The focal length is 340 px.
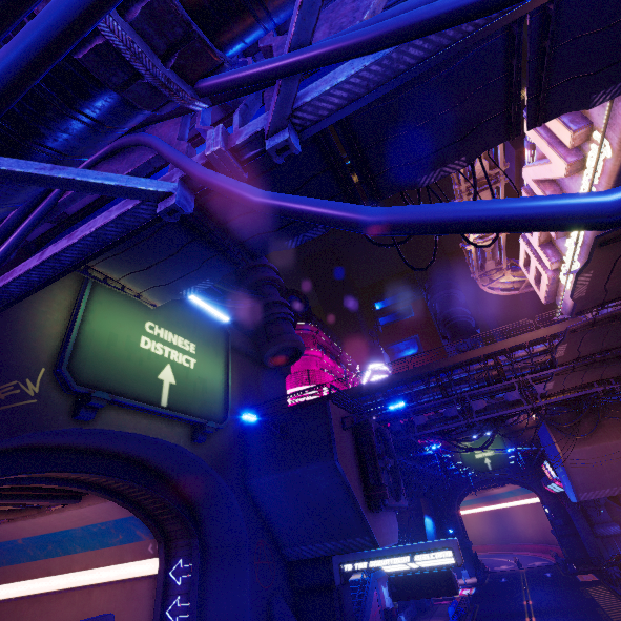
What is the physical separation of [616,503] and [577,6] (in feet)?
117

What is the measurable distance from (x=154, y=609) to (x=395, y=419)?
851 inches

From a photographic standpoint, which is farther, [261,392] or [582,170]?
[261,392]

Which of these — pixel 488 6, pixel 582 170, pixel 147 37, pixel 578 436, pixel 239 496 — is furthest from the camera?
pixel 578 436

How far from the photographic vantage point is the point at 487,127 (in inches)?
318

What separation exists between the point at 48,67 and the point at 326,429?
1589cm

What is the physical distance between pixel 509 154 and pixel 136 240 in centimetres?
2783

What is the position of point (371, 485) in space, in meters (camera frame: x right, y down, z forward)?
(2.95, 8.42, 16.22)

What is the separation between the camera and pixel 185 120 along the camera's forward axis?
12.4 ft

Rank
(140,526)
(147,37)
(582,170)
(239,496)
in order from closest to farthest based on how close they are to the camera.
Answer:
(147,37) → (582,170) → (239,496) → (140,526)

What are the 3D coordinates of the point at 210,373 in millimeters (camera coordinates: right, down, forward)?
(-4710, 2981, 16163)

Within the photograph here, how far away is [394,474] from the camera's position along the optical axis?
63.9 ft

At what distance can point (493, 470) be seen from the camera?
2118 inches

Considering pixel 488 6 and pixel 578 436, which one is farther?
pixel 578 436

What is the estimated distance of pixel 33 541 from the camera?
753 inches

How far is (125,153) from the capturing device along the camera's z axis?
402 cm

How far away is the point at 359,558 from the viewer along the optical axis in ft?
46.4

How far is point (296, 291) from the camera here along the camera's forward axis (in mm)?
58300

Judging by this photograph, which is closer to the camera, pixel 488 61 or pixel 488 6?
pixel 488 6

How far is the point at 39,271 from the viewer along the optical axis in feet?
12.0

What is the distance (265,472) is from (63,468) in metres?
7.98

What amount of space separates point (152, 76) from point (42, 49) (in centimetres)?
109

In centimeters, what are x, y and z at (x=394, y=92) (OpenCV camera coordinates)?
(184, -474, 718)
